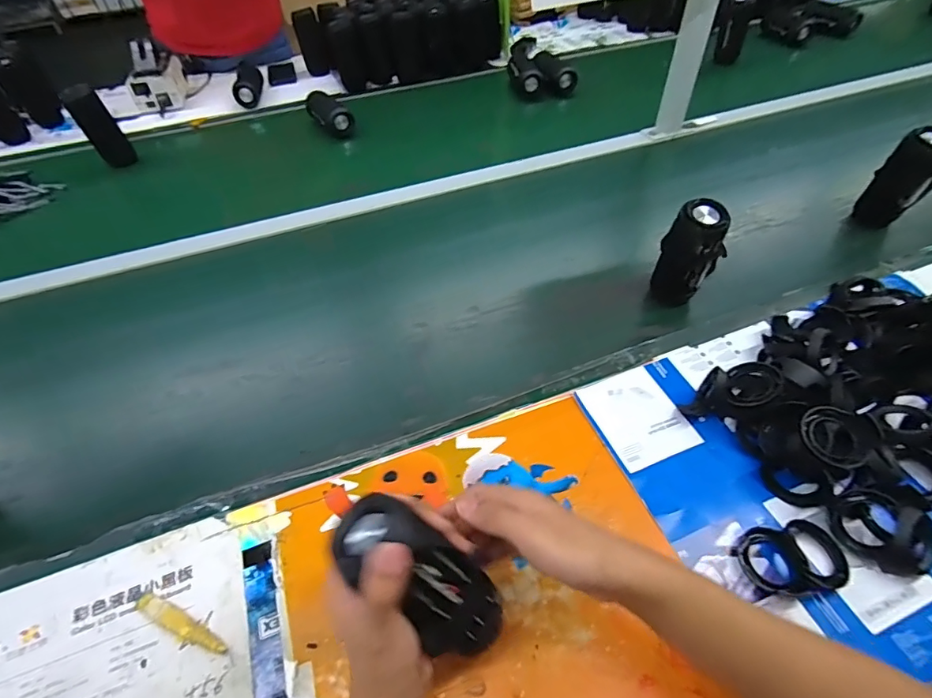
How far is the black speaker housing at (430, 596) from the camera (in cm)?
35.3
